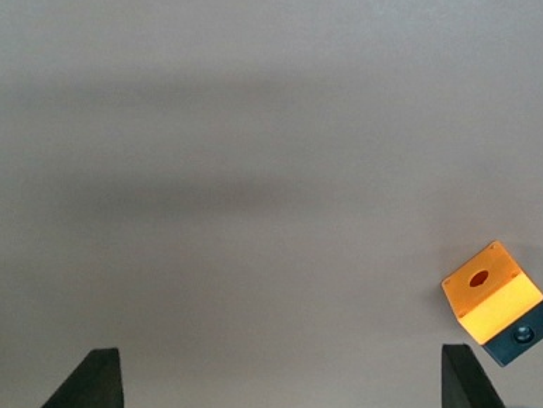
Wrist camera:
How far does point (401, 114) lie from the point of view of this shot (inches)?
19.6
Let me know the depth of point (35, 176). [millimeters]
552
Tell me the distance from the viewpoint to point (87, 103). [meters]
0.523
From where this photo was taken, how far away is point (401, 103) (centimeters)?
49.4
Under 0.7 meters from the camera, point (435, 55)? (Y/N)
Y
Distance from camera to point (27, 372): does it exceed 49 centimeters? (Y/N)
Y
